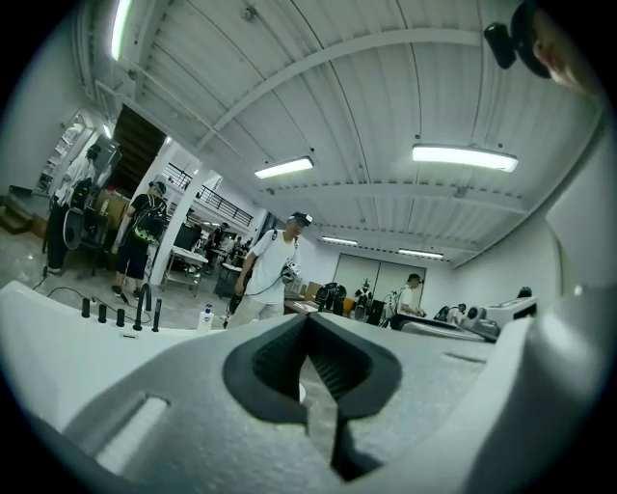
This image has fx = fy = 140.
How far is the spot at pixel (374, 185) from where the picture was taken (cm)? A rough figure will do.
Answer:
Its depth is about 217 centimetres.
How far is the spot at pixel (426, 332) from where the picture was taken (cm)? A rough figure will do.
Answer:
Its depth is about 11 centimetres.
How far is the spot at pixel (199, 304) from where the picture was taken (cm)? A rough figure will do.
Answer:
Its depth is about 223 centimetres.
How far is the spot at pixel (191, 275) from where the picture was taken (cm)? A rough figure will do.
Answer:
Its depth is about 276 centimetres.
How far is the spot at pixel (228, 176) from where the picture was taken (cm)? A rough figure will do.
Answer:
Its depth is about 294 centimetres.
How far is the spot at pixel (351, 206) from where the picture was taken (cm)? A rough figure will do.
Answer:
Its depth is about 312 centimetres.
